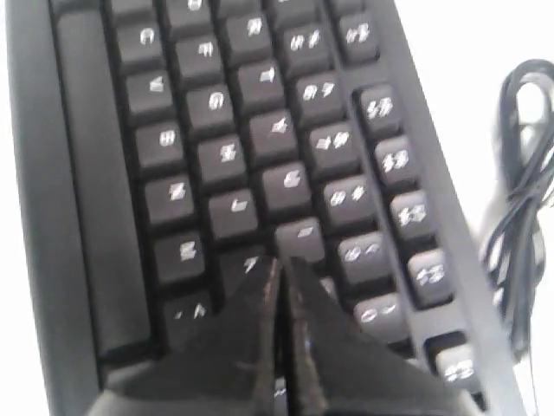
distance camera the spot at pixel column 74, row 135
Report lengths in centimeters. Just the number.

14.5

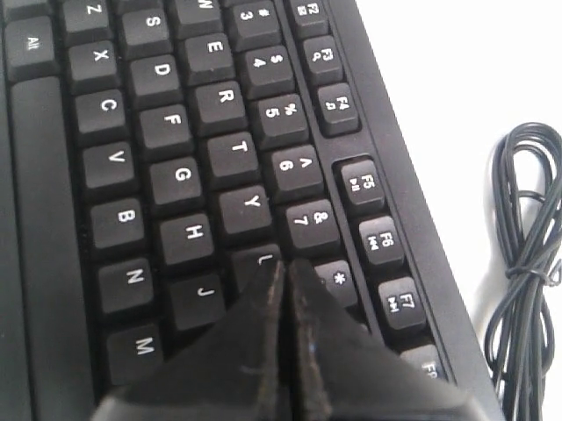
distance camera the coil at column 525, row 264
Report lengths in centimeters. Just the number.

15.0

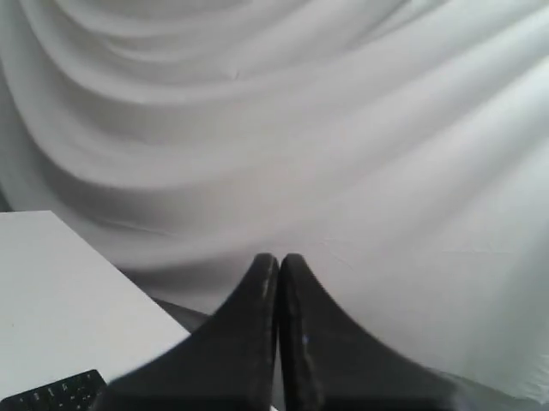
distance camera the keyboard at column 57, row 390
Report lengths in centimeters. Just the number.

60.4

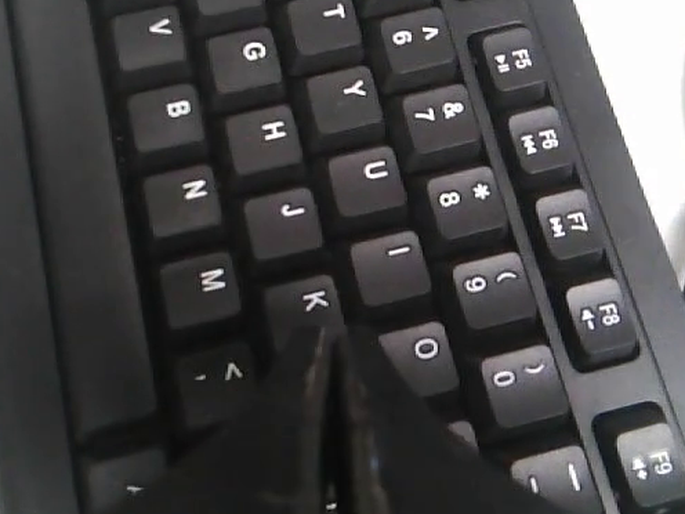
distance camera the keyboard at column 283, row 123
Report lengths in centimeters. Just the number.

14.4

